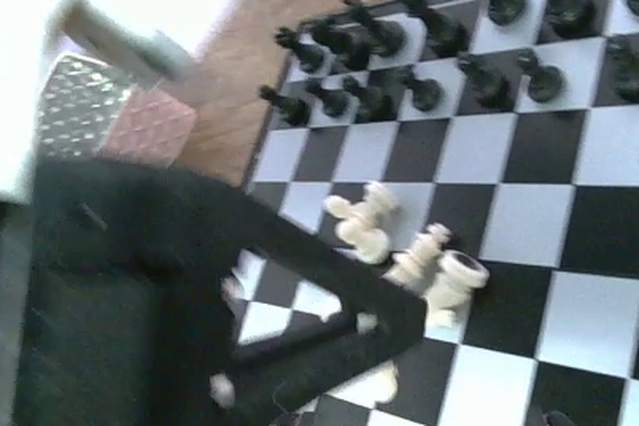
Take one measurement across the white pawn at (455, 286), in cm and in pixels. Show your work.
True size ≈ 2.8 cm
Endpoints: (436, 325), (469, 258)
Size in pixels = √((469 - 436)² + (325 - 258)²) = 75 px
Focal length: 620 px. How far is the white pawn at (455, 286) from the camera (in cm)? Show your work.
Depth = focal length × true size / size in pixels = 620 × 2.8 / 75 = 23.1 cm
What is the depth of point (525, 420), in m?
0.206
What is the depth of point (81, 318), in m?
0.103
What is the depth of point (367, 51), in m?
0.328
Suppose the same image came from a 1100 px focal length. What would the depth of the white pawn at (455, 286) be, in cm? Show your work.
Depth = focal length × true size / size in pixels = 1100 × 2.8 / 75 = 41.1 cm
